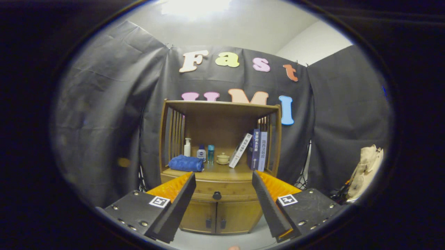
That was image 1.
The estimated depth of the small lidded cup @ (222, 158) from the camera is 712 millimetres.
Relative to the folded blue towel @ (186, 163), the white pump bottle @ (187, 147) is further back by 196 millimetres.
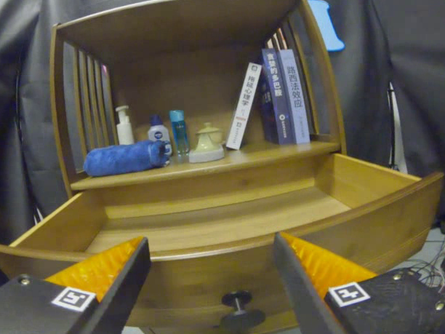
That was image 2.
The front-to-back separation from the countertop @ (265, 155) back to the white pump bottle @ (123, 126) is 176 millimetres.
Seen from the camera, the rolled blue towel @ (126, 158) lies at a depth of 452 millimetres.
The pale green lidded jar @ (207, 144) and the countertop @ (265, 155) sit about 122 millimetres from each other.
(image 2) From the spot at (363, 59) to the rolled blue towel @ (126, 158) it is 1018 millimetres.
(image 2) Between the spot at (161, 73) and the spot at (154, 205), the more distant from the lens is the spot at (161, 73).
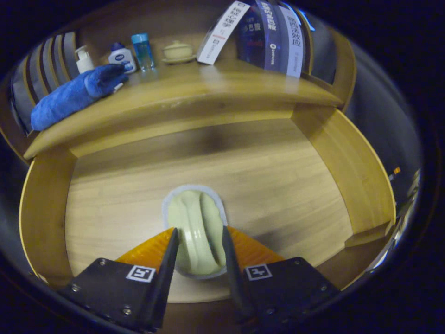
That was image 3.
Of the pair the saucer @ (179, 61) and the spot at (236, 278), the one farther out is the saucer @ (179, 61).
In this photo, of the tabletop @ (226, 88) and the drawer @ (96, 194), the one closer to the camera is the tabletop.
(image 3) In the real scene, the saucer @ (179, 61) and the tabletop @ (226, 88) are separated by 233 millimetres, point to point.
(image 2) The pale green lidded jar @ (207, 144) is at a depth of 488 millimetres.
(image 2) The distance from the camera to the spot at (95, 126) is 550 millimetres.
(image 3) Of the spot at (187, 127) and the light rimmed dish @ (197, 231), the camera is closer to the light rimmed dish @ (197, 231).
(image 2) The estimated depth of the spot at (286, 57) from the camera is 491 millimetres.
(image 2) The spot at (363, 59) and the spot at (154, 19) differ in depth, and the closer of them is the spot at (154, 19).
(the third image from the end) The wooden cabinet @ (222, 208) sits 437 millimetres from the camera.
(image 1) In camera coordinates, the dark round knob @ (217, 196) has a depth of 428 millimetres.
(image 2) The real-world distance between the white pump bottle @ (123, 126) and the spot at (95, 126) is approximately 99 millimetres.
